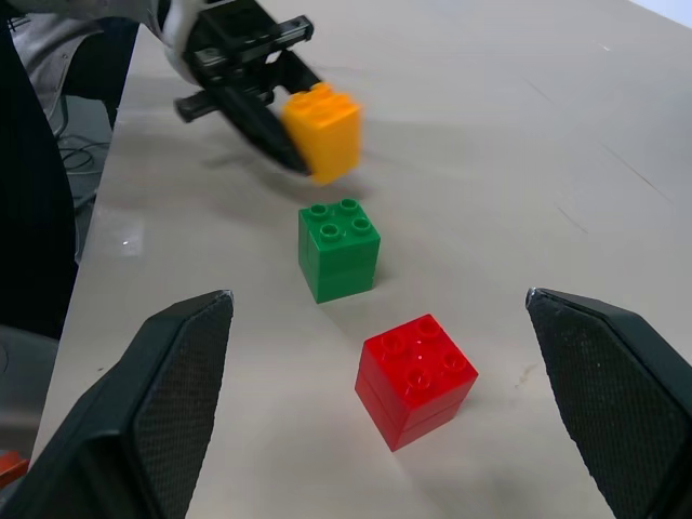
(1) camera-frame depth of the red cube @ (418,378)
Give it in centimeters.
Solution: 14.3cm
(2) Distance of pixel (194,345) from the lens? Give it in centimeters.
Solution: 7.6cm
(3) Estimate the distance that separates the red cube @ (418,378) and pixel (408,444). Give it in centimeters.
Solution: 4.0cm
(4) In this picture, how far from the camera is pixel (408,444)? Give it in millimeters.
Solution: 166mm
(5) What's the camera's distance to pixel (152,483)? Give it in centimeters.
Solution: 6.0cm
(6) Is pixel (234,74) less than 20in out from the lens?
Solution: Yep
